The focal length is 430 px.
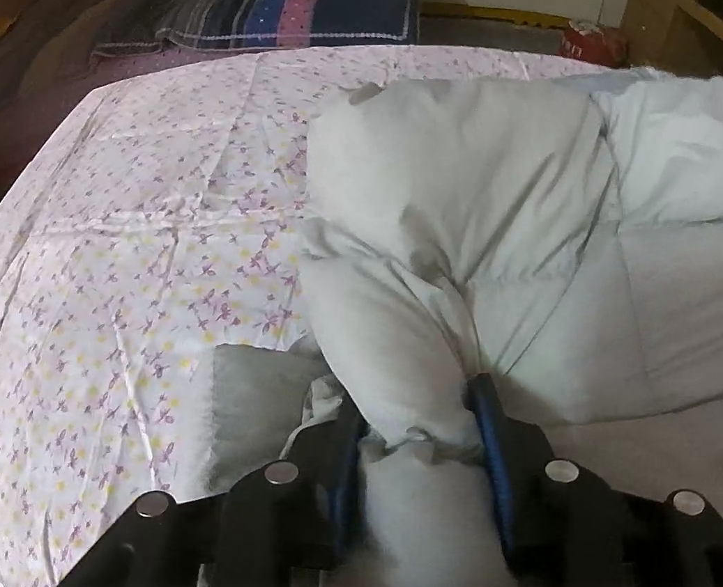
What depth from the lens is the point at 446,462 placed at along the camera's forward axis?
85 mm

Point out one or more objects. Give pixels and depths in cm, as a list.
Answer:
- pink flowered sheet (97, 262): 18.8 cm
- pale grey puffer jacket (551, 234): 13.8 cm
- wooden desk (690, 4): 93.4 cm

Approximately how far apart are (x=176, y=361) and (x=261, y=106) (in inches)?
6.72

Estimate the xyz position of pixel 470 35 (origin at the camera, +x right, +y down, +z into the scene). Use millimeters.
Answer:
(525, -1325, 1866)

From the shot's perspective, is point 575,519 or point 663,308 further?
point 663,308

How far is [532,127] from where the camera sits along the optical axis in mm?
136

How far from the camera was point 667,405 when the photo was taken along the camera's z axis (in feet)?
0.37

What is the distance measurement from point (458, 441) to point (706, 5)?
1.74 metres

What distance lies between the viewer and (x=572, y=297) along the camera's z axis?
136 mm

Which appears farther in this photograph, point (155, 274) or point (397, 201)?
point (155, 274)

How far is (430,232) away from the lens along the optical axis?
12.9cm

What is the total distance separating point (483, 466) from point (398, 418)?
0.073ft

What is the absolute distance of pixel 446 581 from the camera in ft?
0.20

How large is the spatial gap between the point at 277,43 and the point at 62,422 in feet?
3.39

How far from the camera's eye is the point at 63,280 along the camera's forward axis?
0.18 meters

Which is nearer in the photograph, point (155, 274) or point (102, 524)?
point (102, 524)

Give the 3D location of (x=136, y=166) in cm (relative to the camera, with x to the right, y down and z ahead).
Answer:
(-13.8, -7.5, 22.8)

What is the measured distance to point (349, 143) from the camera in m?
0.13
